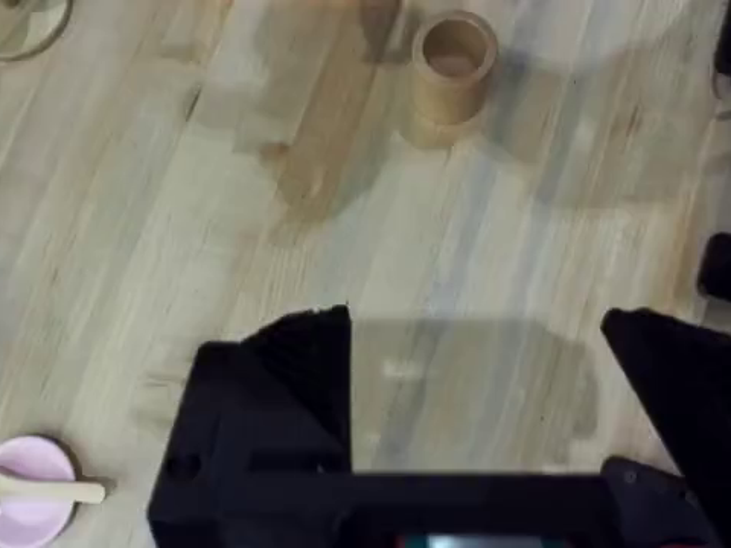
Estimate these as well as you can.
What is the depth value of the spot at pixel <284, 264>?
A) 0.233 meters
B) 0.774 meters
C) 0.424 meters
Answer:
C
How far back from the lens is the spot at pixel <559, 66>?
A) 0.908 meters
B) 1.876 meters
C) 3.876 meters
D) 0.440 meters
Answer:
D
how far is it the spot at pixel <242, 178> to the spot at pixel <284, 264>
A) 0.078 meters
B) 0.052 meters
Answer:
A
The spot at pixel <718, 127> is how far from the camera?
A) 0.806 meters
B) 0.424 meters
Answer:
B
Please give distance of the spot at pixel <718, 127> from the spot at pixel <354, 58>.
A) 0.283 meters
B) 0.440 meters
C) 0.686 meters
Answer:
A
